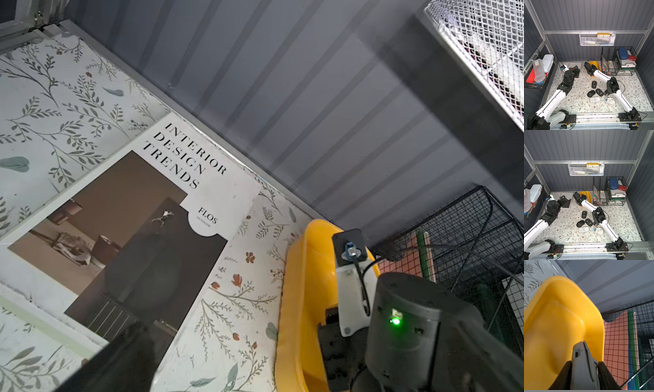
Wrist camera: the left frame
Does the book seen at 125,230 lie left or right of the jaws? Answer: Left.
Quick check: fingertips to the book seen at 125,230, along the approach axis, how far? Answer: 188 mm.
